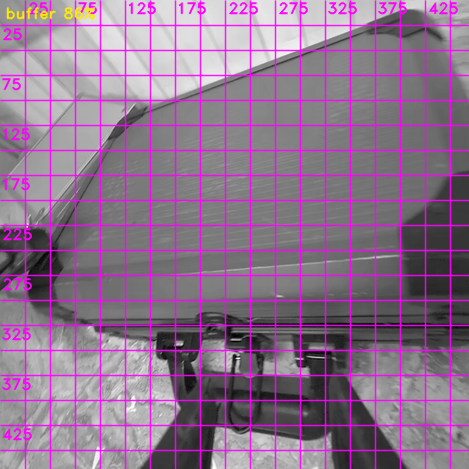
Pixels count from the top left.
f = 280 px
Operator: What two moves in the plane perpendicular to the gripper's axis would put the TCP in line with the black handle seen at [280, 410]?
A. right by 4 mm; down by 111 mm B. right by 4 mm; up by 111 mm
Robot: A
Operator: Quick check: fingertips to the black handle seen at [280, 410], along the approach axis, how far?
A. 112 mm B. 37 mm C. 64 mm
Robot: C
